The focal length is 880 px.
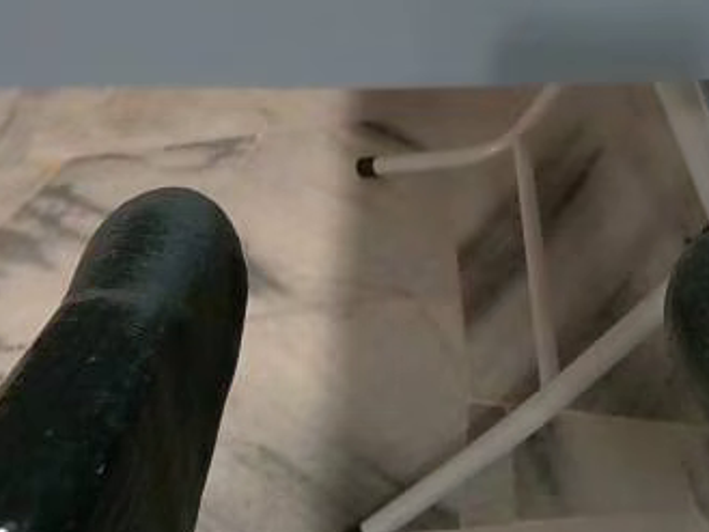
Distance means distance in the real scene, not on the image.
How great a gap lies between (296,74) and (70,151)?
3.433 feet

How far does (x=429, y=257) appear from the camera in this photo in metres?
0.99

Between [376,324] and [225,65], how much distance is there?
2.463 ft

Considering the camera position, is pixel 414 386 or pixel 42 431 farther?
pixel 414 386

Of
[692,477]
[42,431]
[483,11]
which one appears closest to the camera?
[42,431]

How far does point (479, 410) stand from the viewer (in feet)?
2.89

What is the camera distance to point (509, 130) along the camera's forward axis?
107.5 centimetres

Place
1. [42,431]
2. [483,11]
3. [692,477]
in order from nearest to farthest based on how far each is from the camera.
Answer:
[42,431] < [483,11] < [692,477]

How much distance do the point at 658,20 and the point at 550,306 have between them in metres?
0.74

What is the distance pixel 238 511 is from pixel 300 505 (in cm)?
6.1

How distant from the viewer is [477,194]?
104.5 cm

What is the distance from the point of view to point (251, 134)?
1161mm

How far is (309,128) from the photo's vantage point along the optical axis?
1.16 meters

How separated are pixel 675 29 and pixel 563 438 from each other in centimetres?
72.4

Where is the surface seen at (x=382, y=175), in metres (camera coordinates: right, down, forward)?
(0.032, -0.112, 1.080)

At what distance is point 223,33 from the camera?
196mm

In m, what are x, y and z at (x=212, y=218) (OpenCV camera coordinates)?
(-0.016, -0.005, 0.101)

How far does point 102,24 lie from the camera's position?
19.7cm

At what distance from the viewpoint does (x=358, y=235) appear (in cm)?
102.0

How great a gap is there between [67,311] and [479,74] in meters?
0.14

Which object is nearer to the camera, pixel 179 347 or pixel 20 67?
pixel 179 347

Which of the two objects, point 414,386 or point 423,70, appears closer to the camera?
point 423,70

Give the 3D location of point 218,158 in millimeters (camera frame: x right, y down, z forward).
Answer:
(-179, -140, 1136)
